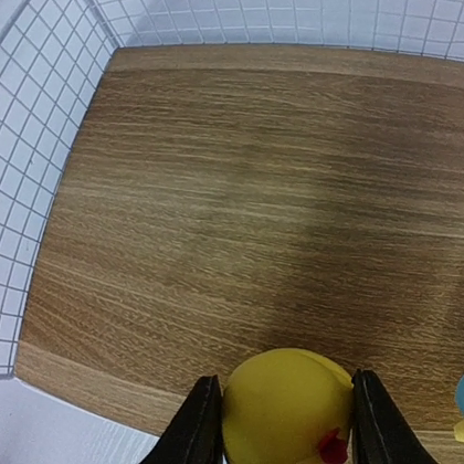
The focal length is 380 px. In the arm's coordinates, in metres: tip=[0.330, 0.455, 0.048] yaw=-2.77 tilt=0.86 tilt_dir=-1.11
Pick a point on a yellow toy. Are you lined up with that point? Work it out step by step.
Yellow toy: pixel (287, 400)
Where the gripper would land if it went straight down: (286, 393)
Error right in the image ≈ 0.002 m
Error up in the image ≈ 0.000 m
Image right, in the arm's axes = (cos(yaw), sin(yaw)) = (cos(-2.77), sin(-2.77)) = (-0.932, -0.363)
Image up, in the arm's axes = (-sin(yaw), cos(yaw)) = (0.363, -0.932)
Move = error right · image right + error up · image up = 0.002 · (-0.932, -0.363) + 0.000 · (0.363, -0.932) = (-0.002, -0.001) m
Target = tip + move = (0.330, 0.455) + (-0.002, -0.001) = (0.328, 0.454) m
Length of the move = √((-0.002)² + (-0.001)²) = 0.002 m
Lined up (within 0.02 m)? 0.002 < 0.02, so yes
